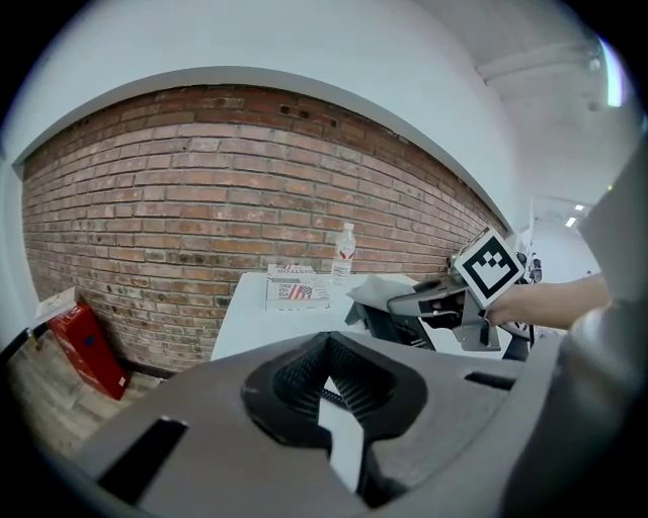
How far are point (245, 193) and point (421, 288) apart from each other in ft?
1.891

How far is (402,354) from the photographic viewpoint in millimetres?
67

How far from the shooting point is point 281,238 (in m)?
0.561

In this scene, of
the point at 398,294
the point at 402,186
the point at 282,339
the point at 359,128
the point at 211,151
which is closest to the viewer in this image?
the point at 398,294

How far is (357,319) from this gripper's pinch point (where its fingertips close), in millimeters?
241

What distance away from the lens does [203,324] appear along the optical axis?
53.9 cm

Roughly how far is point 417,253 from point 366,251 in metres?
0.381

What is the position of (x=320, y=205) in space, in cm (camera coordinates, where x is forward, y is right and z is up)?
(57.5, -1.9, 20.3)

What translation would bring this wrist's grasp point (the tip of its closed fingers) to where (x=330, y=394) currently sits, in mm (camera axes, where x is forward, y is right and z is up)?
(60, -1, -135)

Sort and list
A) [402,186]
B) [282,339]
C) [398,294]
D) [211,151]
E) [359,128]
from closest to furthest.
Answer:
[398,294], [282,339], [211,151], [359,128], [402,186]

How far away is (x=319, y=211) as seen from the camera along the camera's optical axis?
22.85 inches

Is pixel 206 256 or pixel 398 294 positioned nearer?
pixel 398 294

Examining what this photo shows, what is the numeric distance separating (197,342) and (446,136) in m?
1.572

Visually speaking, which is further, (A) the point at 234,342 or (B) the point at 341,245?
(B) the point at 341,245

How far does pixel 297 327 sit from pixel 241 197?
45.9 centimetres

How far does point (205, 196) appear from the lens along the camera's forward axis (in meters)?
0.430

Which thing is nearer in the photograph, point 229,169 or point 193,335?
point 229,169

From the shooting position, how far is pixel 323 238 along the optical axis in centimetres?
61.6

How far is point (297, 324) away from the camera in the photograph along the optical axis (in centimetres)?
32.6

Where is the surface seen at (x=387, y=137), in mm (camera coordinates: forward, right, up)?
(574, 288, 565)

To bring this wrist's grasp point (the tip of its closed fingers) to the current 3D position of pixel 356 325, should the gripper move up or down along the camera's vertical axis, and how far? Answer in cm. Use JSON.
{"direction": "down", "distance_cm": 11.0}

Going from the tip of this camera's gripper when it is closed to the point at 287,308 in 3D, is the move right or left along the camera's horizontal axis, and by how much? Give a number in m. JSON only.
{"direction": "left", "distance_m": 0.104}

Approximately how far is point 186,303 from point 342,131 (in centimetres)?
95.6

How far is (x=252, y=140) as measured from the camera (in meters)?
0.428

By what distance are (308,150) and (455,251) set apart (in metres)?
1.236

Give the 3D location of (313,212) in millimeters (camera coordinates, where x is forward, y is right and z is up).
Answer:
(574, -46, 174)

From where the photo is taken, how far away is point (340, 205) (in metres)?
0.601
